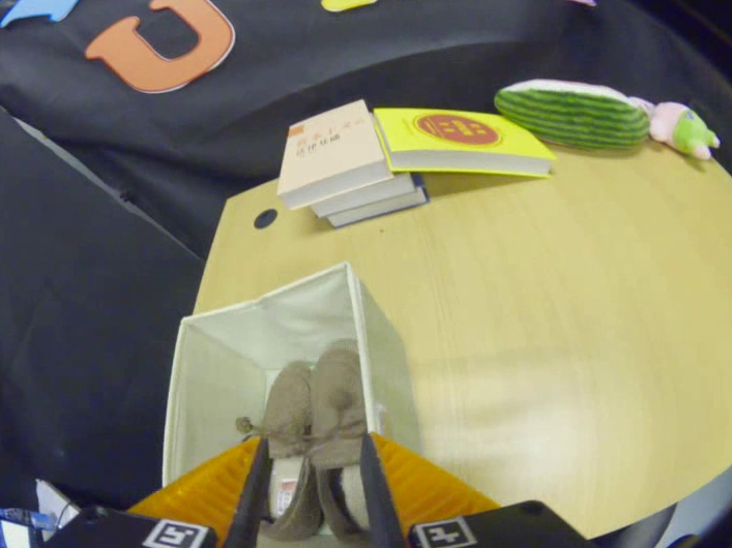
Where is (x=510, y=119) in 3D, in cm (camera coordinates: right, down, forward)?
(28.0, -33.1, 50.8)

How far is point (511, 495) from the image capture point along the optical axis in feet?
0.75

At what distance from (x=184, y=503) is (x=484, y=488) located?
0.975 ft

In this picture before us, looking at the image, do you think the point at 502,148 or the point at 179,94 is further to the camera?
the point at 179,94

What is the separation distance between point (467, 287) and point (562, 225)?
18.6 centimetres

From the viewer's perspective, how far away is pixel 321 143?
0.51 meters

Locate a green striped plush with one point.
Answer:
(573, 115)

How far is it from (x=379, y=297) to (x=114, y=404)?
0.82m

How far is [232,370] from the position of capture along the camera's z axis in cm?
32.3

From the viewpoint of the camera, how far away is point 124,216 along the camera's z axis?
29.92 inches

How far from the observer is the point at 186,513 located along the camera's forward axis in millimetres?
63

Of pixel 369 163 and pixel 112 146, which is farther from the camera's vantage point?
pixel 112 146

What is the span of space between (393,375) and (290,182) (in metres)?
0.34

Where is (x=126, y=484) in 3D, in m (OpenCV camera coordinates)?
(-0.690, 0.718, 0.596)

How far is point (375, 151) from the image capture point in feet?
1.44

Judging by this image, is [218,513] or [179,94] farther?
[179,94]

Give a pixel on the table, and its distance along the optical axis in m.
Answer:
[573, 322], 0.326 m

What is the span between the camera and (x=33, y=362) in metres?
0.46

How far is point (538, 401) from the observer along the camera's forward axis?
0.29 meters

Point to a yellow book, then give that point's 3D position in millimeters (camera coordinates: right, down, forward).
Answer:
(463, 135), at (157, -244, 457)

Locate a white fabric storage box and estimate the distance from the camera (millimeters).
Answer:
(220,373), 302 millimeters
